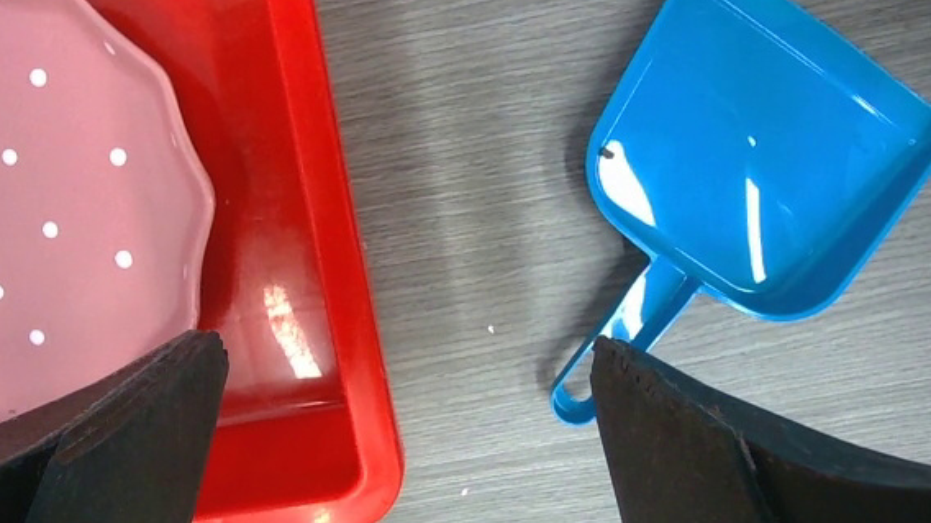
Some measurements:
> Quick one: is the dustpan @ [748, 184] leftward of the tool tip? Write 1 for yes and 0 for no.
0
> Need the left-right offset of the pink speckled plate @ [28, 199] wrt the fingertips.
Roughly 6.1 inches left.
> If the end effector travels 3 inches straight along where it's pointed, does it stop short of the dustpan @ [748, 184]? Write 1 for yes and 0 for no.
1
